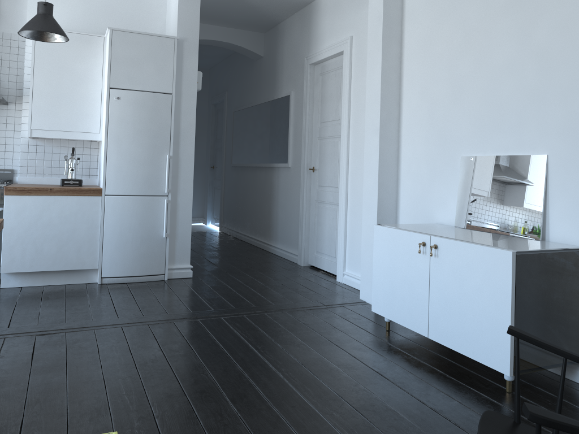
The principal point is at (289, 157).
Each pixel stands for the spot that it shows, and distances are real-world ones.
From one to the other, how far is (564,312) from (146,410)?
329 inches

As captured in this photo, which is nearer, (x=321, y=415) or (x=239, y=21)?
(x=321, y=415)

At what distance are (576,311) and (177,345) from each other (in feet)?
26.1

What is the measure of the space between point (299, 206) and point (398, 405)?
3.67 metres

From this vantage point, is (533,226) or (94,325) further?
(94,325)

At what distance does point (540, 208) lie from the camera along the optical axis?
292cm

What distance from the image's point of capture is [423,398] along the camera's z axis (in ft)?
7.99

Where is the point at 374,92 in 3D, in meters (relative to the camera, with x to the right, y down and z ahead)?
(0.73, -0.55, 4.25)

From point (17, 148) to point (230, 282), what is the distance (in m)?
2.55

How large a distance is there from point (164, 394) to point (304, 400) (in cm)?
67

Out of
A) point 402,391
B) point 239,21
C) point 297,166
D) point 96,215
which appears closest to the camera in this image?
point 402,391

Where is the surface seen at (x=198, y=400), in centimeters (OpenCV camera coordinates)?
(-43, 114, 233)

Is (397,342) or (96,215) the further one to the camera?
(96,215)

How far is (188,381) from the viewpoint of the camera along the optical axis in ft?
8.33

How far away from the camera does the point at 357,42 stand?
4.92 m

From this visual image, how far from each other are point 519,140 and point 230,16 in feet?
14.5

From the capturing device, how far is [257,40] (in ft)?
23.7

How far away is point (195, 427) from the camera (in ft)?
6.86

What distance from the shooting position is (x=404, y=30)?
13.9 feet

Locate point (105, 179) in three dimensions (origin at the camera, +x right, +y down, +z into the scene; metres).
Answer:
(-1.71, 0.20, 4.64)

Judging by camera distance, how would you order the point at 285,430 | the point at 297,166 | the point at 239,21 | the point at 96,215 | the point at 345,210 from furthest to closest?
the point at 239,21 → the point at 297,166 → the point at 345,210 → the point at 96,215 → the point at 285,430

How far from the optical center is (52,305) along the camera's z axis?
381 cm

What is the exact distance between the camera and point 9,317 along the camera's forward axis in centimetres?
350
